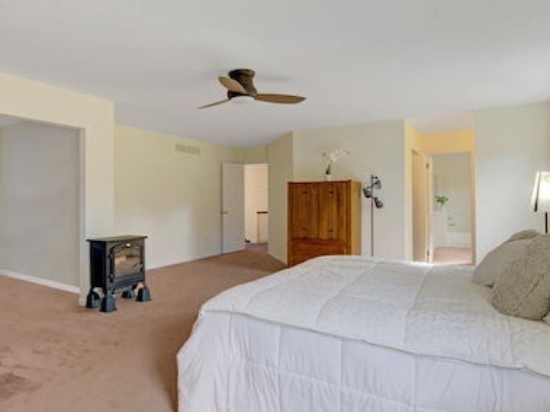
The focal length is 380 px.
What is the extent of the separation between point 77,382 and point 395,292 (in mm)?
2103

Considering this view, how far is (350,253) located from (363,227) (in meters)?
0.70

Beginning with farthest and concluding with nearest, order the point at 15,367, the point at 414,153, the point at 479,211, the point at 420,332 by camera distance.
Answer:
the point at 414,153
the point at 479,211
the point at 15,367
the point at 420,332

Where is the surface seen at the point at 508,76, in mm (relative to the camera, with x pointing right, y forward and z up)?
(2088, 3781, 1187)

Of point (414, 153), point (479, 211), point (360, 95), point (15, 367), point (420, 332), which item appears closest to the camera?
point (420, 332)

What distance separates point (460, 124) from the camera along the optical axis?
6157 millimetres

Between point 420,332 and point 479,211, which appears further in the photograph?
point 479,211

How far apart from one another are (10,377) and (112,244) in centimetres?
176

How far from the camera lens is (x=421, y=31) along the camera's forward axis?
2700 millimetres

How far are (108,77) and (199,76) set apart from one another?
87 centimetres

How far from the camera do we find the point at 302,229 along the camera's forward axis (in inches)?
220

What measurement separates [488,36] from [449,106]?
2.12m

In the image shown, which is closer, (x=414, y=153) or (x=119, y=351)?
(x=119, y=351)

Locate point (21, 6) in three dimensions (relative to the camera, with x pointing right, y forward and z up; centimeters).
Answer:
(-149, 204, 117)

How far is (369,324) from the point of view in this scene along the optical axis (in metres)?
1.81

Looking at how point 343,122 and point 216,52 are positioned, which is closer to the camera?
point 216,52

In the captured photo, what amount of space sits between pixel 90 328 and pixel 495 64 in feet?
14.0

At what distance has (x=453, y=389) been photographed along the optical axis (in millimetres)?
1677

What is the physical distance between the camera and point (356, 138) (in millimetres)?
5879

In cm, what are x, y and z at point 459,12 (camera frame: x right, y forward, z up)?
(109, 247, 118)

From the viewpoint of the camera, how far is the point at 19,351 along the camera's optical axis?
9.21ft

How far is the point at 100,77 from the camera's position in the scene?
3.36 metres

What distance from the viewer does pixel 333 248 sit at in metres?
5.41
